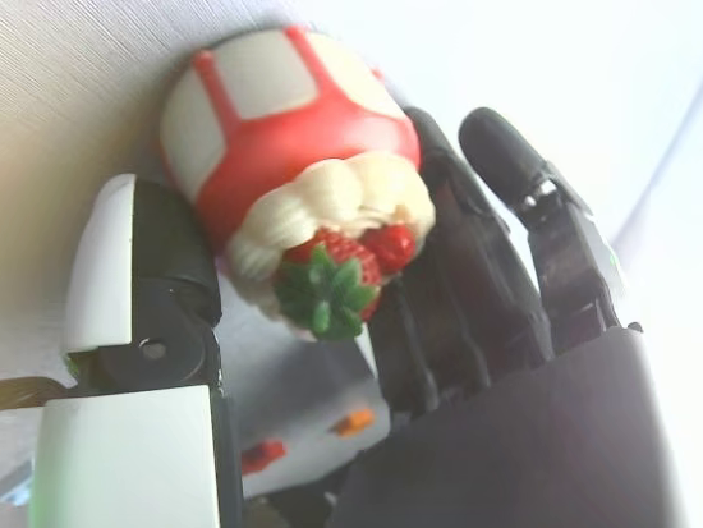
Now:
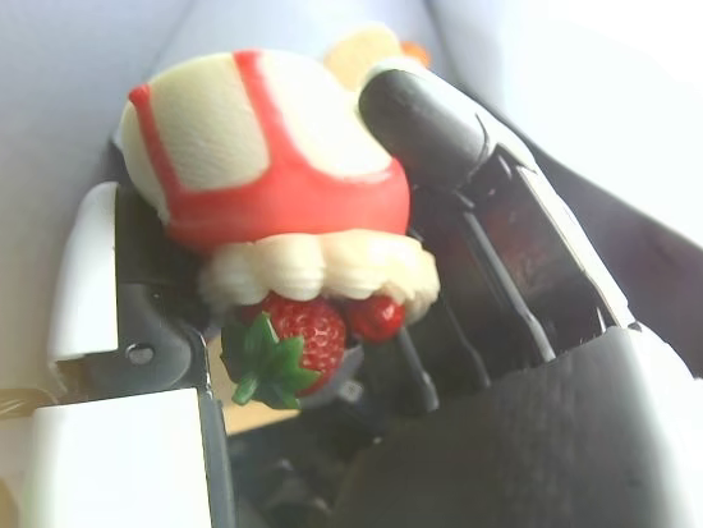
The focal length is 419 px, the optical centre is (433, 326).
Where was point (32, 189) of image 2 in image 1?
[250, 343]
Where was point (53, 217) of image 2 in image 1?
[245, 362]
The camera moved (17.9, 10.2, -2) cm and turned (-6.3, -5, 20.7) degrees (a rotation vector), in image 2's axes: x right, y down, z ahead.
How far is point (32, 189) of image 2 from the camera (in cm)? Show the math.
Match in image 1: (250, 343)
Lens distortion: too large to triangulate
Depth: about 26.1 cm
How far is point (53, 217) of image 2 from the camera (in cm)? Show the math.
Match in image 1: (245, 362)
Lens distortion: small
Corrected for the turn = (245, 362) rotated by (6.3, 5, -20.7) degrees = (304, 371)
Parallax in x = 304 - 53 = 251 px
Pixels from centre = 304 - 433 = -129 px
Depth = (focal length * move right - pixels from centre * move ahead) / parallax = (419 * 17.9 - (-129) * (-2)) / 251 = (7500.1 - 258) / 251 = 7242.1 / 251 = 28.9 cm
